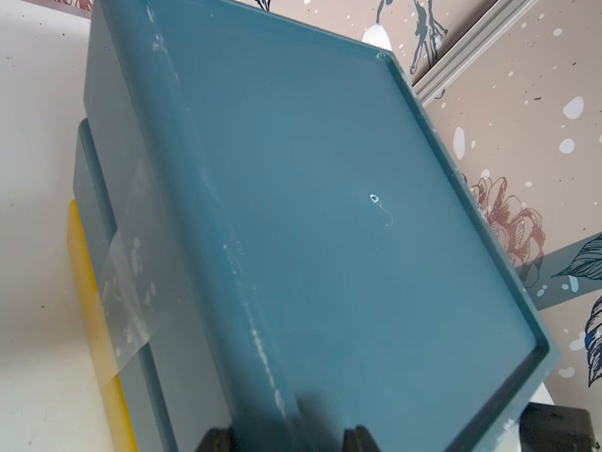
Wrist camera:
* **the box at (x=313, y=222) depth value:** 5.2 in
* **3D distance between the box at (x=313, y=222) and point (x=601, y=268):** 28.3 in
* **depth of point (x=225, y=98):** 5.2 in
* **Euclidean distance point (x=308, y=308) to point (x=225, y=98):** 3.2 in
* **distance camera to point (x=253, y=261):** 4.2 in
